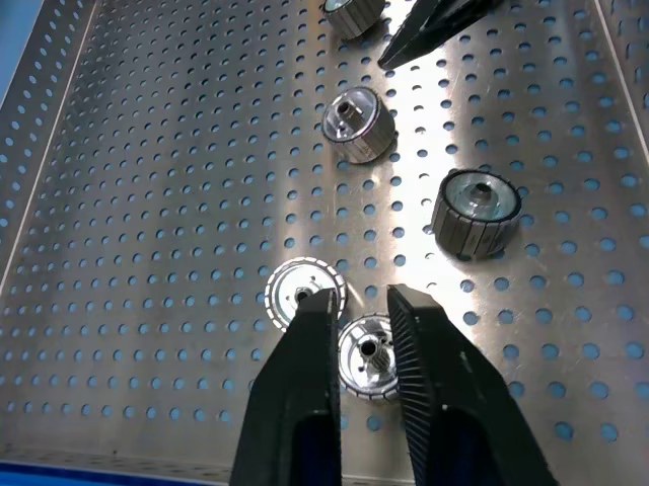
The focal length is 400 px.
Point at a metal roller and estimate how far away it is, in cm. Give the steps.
Position in the image: (477, 215)
Edge pixels: (466, 256), (486, 173)
Size in the image = sqrt((486 - 466)^2 + (256 - 173)^2) = 85 px
Actual size ≈ 4.0 cm
Depth = focal length * actual size / size in the image = 400 * 4.0 / 85 = 18.8 cm
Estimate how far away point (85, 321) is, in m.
0.271
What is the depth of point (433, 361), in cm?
7.0
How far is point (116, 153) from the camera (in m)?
0.321
